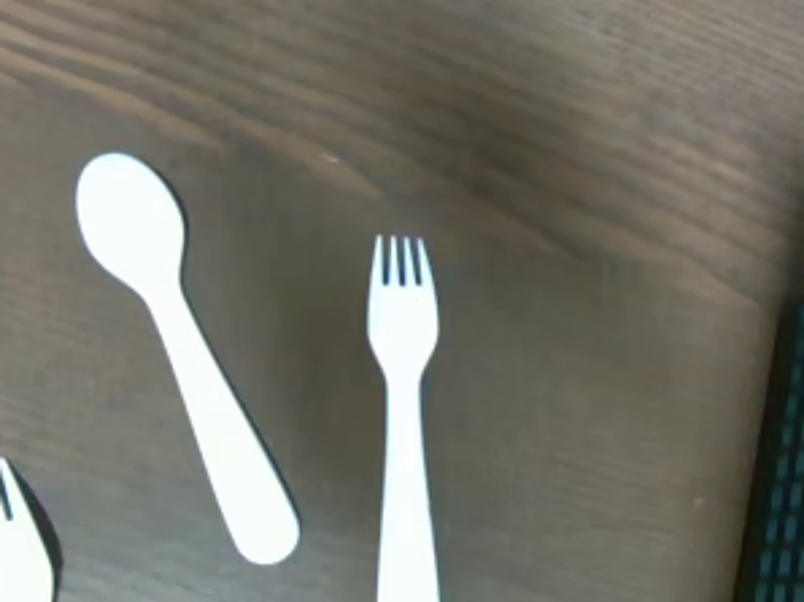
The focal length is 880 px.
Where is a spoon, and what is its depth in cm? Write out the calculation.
Location: (184, 363)
Endpoints: (99, 157), (293, 546)
Size in pixels = √((293 − 99)² + (546 − 157)²) = 435 px
Physical size ≈ 15.9 cm
Distance = focal length × physical size / size in pixels = 880 × 15.9 / 435 = 32.2 cm
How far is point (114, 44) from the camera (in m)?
0.329
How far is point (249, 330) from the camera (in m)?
0.319
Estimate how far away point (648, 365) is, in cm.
34.8
